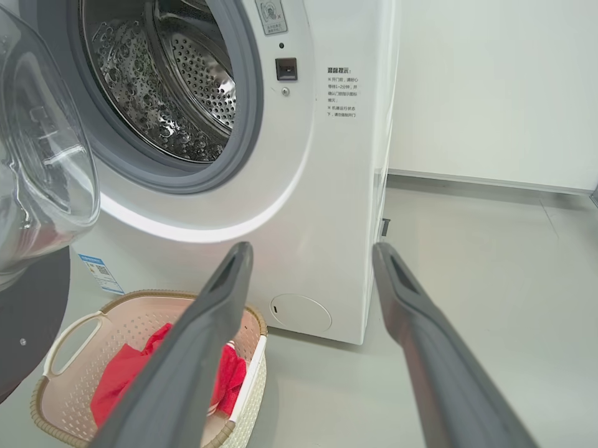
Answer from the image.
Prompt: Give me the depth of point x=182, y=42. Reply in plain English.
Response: I'd say 65.6 cm.

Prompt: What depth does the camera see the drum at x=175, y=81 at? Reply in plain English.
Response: 70.4 cm from the camera.

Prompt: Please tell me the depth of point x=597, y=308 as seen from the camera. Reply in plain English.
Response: Maybe 57.8 cm.

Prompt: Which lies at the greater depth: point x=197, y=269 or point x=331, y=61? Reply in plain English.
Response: That would be point x=197, y=269.

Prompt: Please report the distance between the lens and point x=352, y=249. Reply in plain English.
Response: Point x=352, y=249 sits about 39.0 cm away.

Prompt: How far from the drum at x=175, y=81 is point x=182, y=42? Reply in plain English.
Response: Around 8.8 cm.

